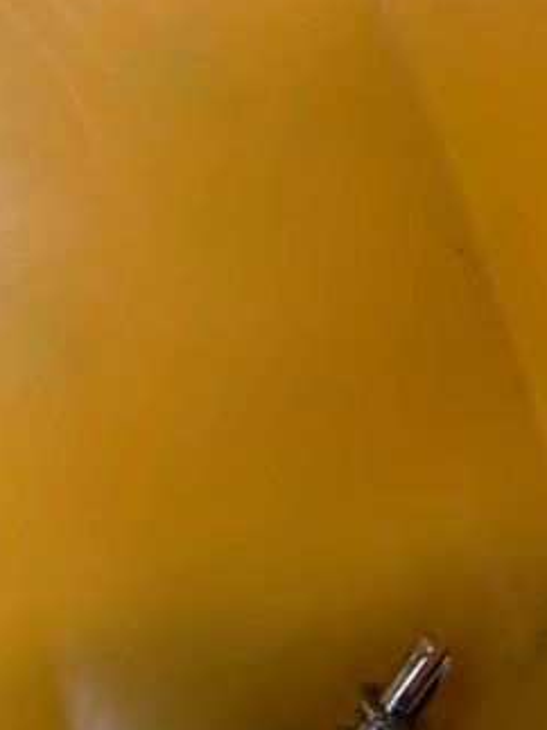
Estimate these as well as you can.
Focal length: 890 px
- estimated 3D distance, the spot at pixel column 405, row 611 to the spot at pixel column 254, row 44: 6.5 cm
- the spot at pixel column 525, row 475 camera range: 10.1 cm
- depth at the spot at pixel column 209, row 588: 10.1 cm
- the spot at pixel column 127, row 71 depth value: 8.7 cm
